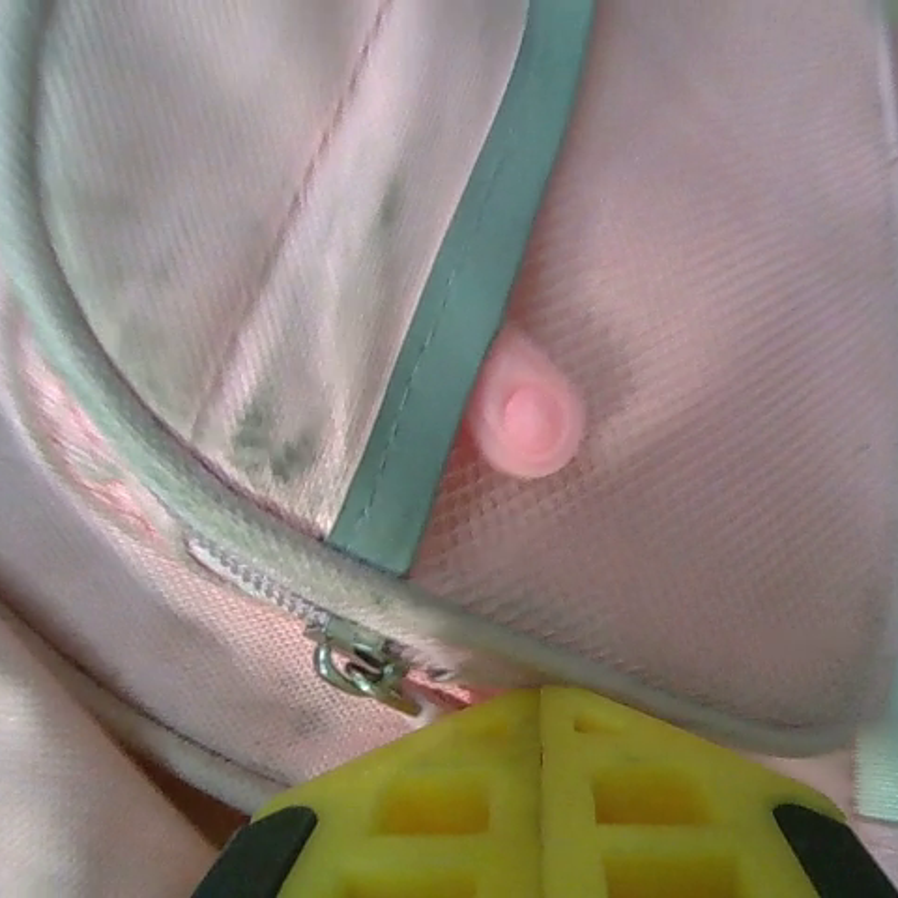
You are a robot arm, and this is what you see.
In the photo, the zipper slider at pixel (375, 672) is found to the left of the gripper.
